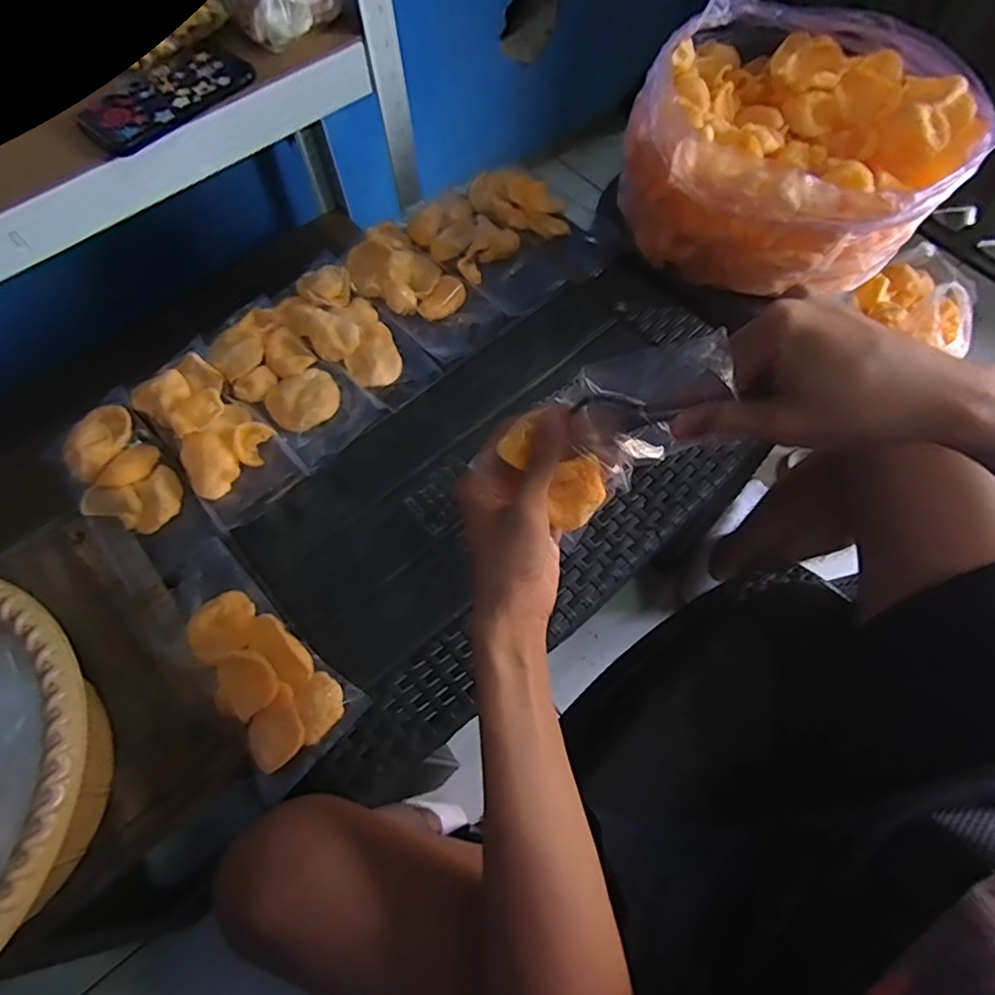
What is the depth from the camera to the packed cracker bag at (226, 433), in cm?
54.9
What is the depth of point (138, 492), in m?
0.52
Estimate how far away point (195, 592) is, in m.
0.46
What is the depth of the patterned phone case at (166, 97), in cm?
53.3
